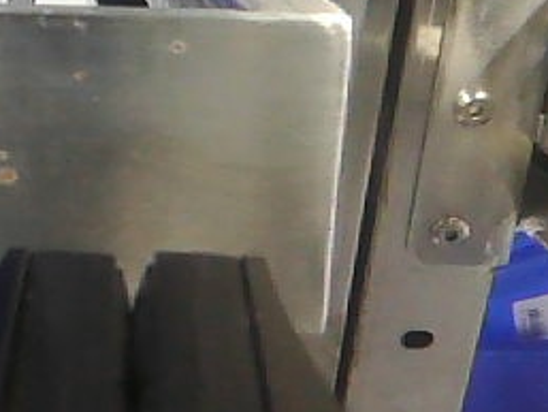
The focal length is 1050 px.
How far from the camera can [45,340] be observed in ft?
0.31

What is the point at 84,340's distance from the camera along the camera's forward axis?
0.10 metres

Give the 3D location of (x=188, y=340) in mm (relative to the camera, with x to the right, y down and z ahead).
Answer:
(-8, 12, 97)

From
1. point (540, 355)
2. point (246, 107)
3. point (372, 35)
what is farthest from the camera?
point (540, 355)

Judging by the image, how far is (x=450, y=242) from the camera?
1.288 ft

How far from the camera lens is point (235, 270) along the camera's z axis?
11.5cm

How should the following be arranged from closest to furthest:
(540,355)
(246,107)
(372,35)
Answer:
1. (246,107)
2. (372,35)
3. (540,355)

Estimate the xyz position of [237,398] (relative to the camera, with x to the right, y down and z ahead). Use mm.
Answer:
(-3, 16, 89)

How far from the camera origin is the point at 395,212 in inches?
15.24

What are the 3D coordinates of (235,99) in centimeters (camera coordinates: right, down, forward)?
(-0.7, -2.1, 20.7)

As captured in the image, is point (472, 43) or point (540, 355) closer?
point (472, 43)

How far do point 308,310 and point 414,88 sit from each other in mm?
143

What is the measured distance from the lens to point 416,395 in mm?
431

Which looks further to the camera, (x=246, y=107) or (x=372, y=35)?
(x=372, y=35)

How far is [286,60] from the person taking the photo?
0.21m

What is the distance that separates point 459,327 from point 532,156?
6.9 cm

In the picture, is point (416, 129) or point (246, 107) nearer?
point (246, 107)

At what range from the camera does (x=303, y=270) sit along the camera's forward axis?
23.5 cm

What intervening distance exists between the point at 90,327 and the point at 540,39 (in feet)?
0.94

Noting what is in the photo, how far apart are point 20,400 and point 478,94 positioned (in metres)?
0.30

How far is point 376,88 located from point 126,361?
0.903 ft

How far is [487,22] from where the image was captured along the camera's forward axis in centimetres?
35.4

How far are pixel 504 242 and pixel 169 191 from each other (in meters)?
0.22
